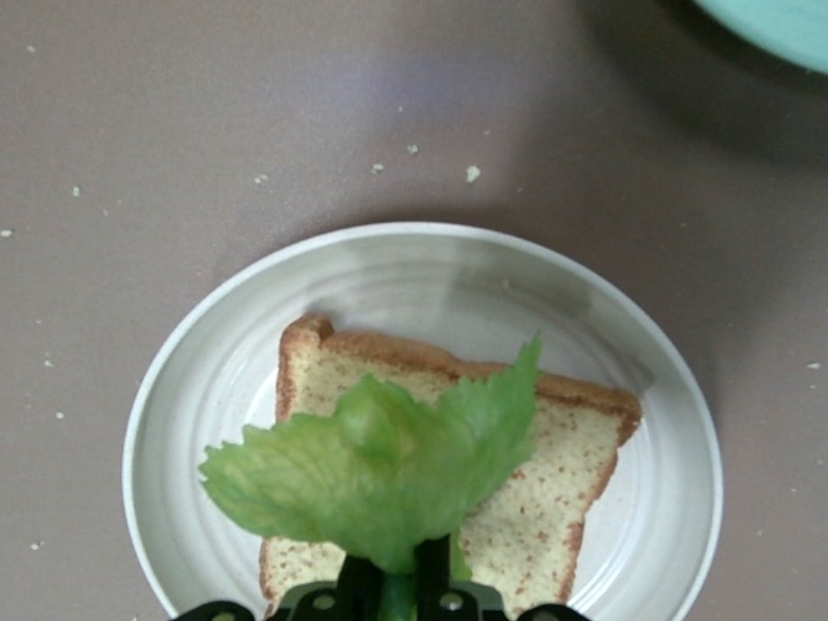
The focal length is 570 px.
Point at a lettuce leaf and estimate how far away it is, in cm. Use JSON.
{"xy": [381, 476], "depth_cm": 13.9}
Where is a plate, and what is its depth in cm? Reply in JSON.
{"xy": [472, 292], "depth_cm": 17.9}
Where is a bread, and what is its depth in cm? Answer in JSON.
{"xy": [520, 538], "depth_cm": 19.8}
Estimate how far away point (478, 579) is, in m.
0.204
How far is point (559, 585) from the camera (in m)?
0.205
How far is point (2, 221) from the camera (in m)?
0.189
